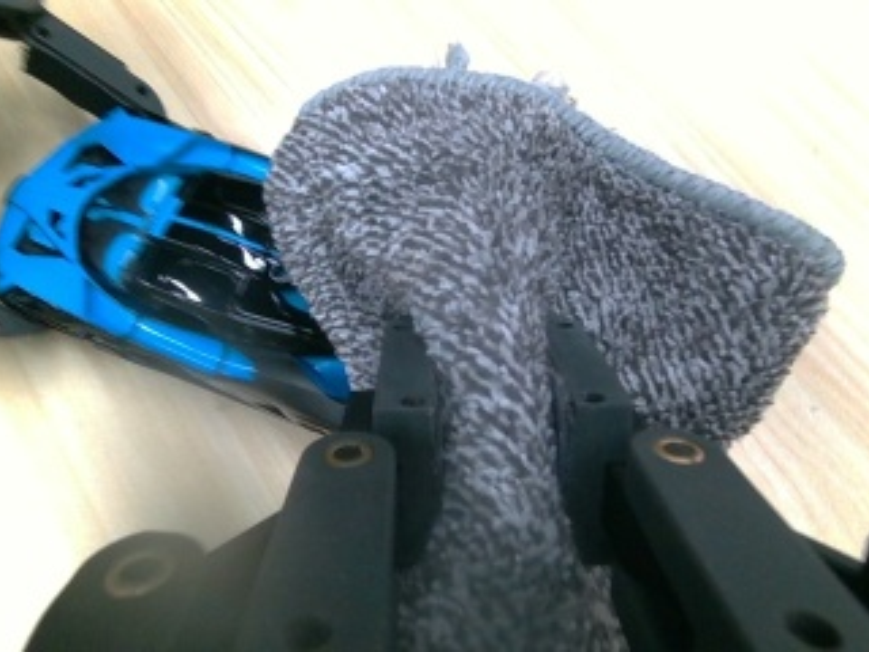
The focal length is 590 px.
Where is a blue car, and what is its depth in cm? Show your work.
Location: (134, 254)
Edges: (151, 366), (234, 148)
Apparent size = √((234 - 151)² + (366 - 148)²) = 233 px
Real size ≈ 6.4 cm
Distance from the camera = focal length · real size / apparent size = 590 · 6.4 / 233 = 16.2 cm
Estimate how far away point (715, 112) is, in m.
0.195
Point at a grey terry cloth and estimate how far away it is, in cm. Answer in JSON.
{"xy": [471, 210], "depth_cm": 9.3}
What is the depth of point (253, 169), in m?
0.163
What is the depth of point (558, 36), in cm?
20.8
